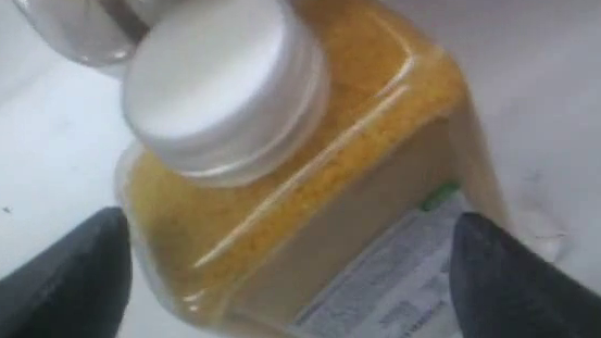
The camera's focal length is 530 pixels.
Question: In the gripper's own frame, what's the up/down move from the current aim to the yellow bottle at (303, 179)? Answer in a sentence.
Answer: Moving 23mm up aligns it.

Question: How far do I need to slide sideways to line up with the yellow bottle at (303, 179)? Answer in a sentence.
Answer: That's 3mm to the right.

